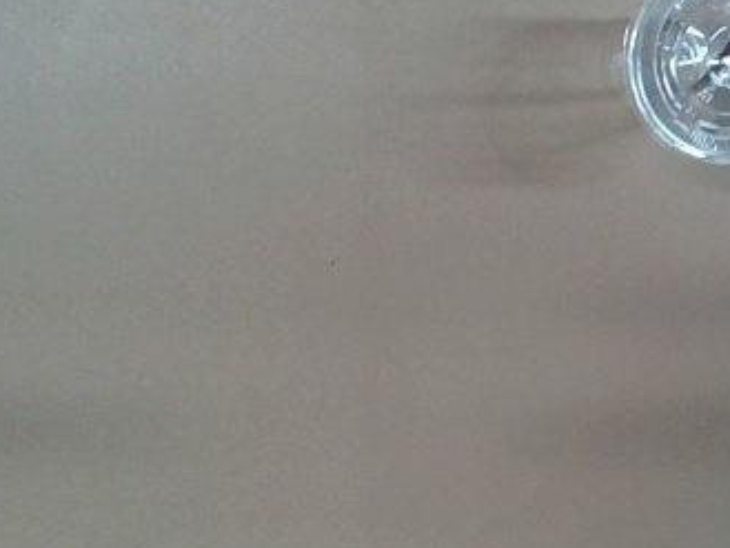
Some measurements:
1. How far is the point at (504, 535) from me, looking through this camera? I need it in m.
0.605 metres
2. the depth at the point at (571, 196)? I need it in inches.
21.8 inches
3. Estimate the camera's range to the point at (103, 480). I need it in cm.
62.2 centimetres
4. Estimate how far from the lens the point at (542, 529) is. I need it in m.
0.602 metres
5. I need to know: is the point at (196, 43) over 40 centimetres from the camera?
yes
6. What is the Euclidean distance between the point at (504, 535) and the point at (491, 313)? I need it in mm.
167 millimetres
